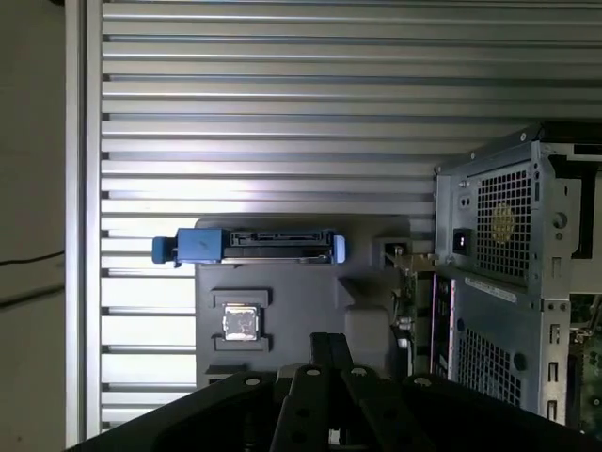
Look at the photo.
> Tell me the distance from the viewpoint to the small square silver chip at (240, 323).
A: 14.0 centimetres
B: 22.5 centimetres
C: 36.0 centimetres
C
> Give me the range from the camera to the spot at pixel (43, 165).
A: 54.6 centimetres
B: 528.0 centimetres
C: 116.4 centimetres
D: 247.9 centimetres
C
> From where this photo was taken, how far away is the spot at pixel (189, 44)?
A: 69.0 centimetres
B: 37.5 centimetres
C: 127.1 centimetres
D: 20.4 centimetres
B
